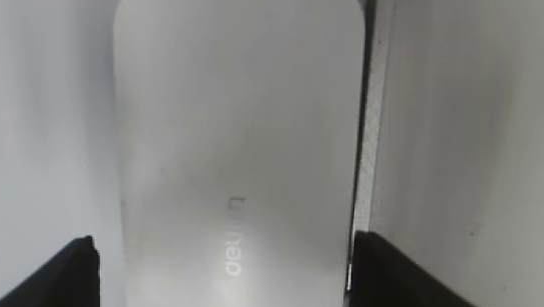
1. Fingertips to the eraser, what's the distance? Answer in centimetres.
2.1 cm
